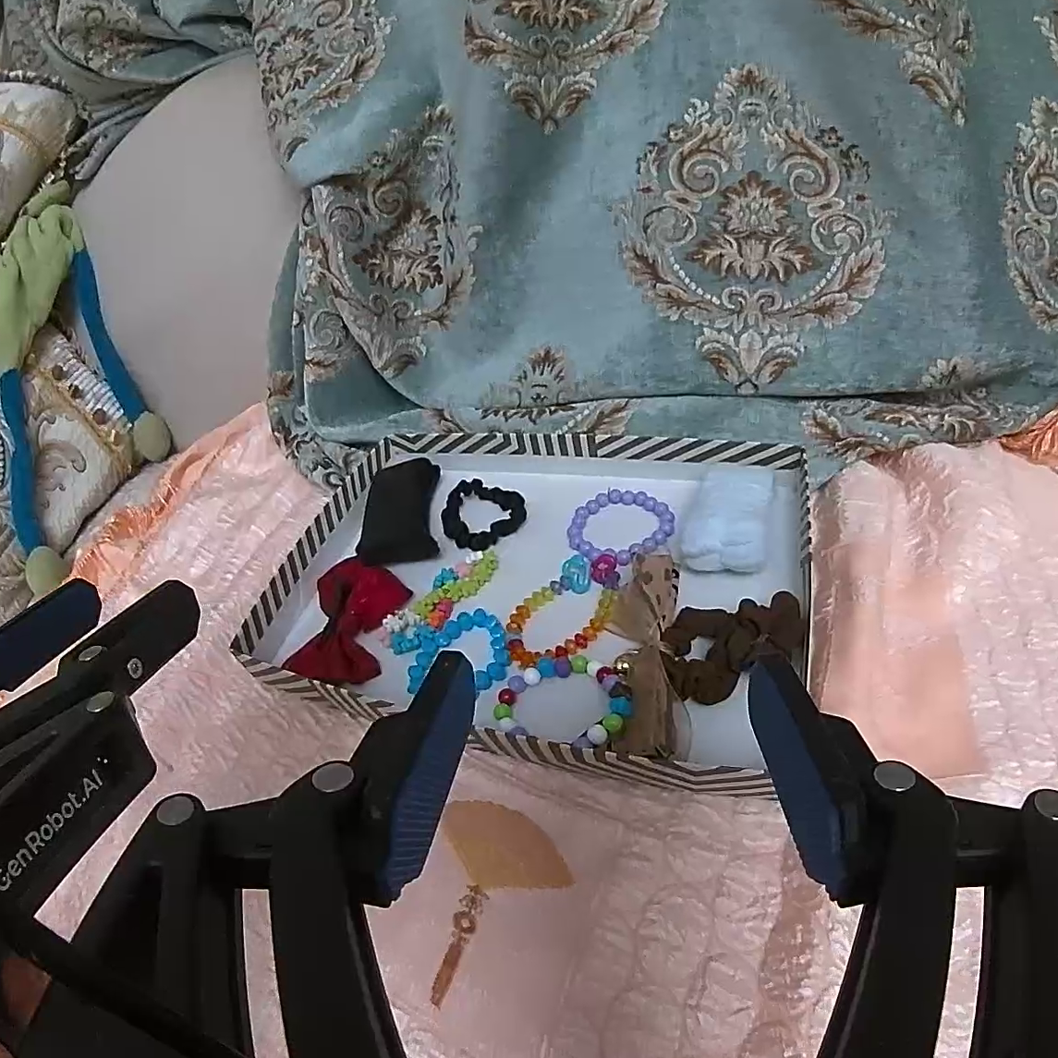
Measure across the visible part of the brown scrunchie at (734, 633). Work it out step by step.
Real span ≈ 7.0 cm
Edge pixels: (666, 662), (804, 637)
Span in pixels = √((804 − 666)² + (662 − 637)²) = 140 px
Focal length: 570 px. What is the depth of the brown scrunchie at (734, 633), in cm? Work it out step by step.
Depth = focal length × real span / span in pixels = 570 × 7.0 / 140 = 28.5 cm
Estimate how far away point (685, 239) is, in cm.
39.8
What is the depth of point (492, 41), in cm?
31.1
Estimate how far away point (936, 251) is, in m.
0.340
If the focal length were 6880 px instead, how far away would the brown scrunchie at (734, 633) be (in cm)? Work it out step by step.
Depth = focal length × real span / span in pixels = 6880 × 7.0 / 140 = 344.0 cm
